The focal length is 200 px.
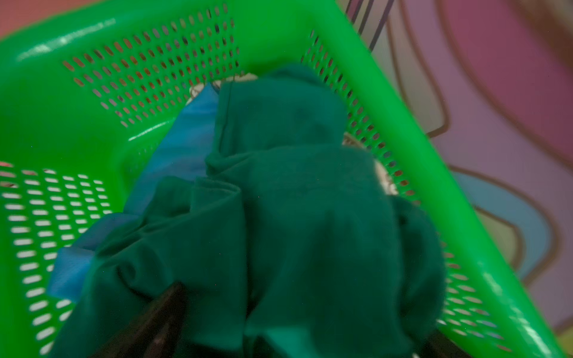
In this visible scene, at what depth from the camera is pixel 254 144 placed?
14.4 cm

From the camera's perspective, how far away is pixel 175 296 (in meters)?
0.074

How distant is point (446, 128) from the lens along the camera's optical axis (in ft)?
0.480

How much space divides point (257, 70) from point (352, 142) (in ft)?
0.417

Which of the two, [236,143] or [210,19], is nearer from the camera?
[236,143]

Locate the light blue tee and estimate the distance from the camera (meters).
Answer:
[185, 149], 0.186 meters

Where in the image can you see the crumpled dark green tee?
(294, 217)

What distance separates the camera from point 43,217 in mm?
136

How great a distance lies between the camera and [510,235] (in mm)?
136

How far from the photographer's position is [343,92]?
159mm

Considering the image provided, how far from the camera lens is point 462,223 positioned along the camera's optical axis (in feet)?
0.408

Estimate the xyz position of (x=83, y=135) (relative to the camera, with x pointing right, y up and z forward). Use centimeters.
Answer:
(-16.9, 3.5, 17.6)

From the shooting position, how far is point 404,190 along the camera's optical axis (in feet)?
0.470

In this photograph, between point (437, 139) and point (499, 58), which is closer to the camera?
point (499, 58)

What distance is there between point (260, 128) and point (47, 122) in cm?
16.4

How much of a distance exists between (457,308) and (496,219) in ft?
0.212

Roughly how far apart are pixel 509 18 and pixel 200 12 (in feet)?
0.633

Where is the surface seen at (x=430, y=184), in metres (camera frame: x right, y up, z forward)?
(0.100, -0.004, 0.129)
